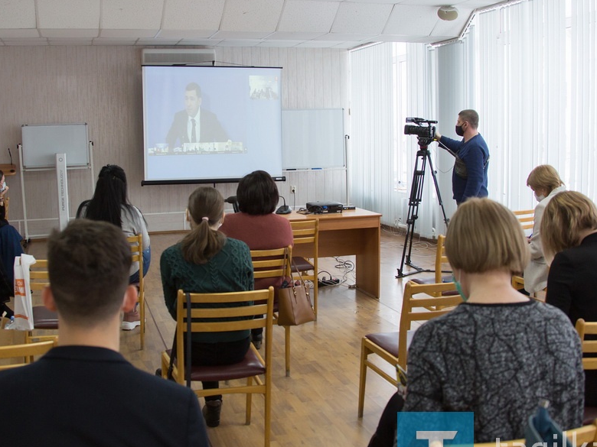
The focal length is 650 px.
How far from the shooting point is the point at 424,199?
867cm

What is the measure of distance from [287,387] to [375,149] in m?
6.52

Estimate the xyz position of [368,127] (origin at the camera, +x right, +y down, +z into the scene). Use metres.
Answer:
(1.08, -1.50, 10.10)

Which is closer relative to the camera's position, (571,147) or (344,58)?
(571,147)

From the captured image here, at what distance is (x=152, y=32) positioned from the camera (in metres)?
7.16

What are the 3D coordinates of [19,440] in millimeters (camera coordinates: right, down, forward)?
(-500, 389, 1154)

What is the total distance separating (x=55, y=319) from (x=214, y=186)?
600 centimetres

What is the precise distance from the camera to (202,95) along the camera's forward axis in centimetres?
906

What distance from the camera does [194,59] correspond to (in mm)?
9197

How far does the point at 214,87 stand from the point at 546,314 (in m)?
8.00

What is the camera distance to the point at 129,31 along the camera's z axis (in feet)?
23.2

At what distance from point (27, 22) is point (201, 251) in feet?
16.1

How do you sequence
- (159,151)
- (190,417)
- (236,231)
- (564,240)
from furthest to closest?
(159,151) → (236,231) → (564,240) → (190,417)

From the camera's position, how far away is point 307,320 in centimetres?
353

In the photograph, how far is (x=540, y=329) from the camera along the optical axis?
1595 mm

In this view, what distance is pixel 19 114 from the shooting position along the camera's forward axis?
885 cm

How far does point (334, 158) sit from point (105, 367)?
9.03 m

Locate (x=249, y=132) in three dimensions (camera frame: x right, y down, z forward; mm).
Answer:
(-716, -1320, 9381)

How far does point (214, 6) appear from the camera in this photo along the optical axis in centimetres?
701

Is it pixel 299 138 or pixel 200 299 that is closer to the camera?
pixel 200 299

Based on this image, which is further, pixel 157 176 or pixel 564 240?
pixel 157 176

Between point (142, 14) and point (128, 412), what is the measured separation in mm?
6353

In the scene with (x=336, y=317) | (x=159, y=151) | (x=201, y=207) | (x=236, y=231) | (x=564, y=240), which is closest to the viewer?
(x=564, y=240)
